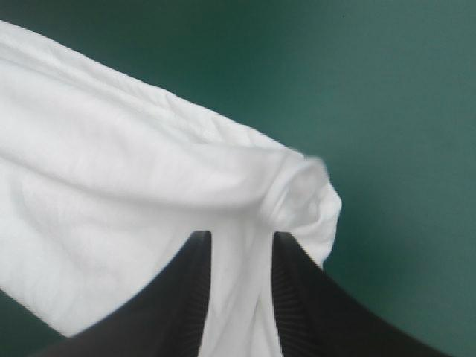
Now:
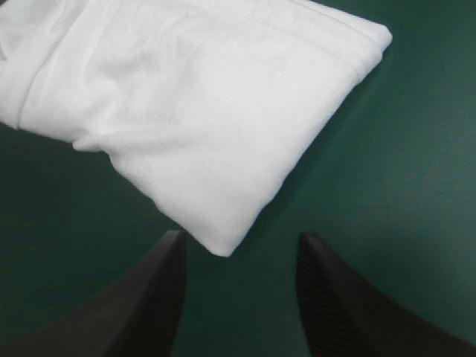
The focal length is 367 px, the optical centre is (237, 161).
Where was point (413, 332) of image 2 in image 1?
on the gripper
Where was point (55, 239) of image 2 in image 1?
out of view
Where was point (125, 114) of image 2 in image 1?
out of view
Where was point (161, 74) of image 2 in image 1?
out of view
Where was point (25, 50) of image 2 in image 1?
out of view
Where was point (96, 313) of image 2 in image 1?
on the gripper
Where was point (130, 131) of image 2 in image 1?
out of view
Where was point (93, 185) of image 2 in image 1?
out of view
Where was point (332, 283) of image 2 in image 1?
on the gripper
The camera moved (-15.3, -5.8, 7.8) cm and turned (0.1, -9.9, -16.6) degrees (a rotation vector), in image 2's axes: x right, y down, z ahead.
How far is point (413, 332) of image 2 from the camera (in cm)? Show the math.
Match in image 1: it moves with the camera, so can't triangulate
Estimated depth ≈ 6.8 cm
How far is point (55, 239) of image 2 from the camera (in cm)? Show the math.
Match in image 1: out of view, so can't triangulate
Estimated depth ≈ 27.4 cm
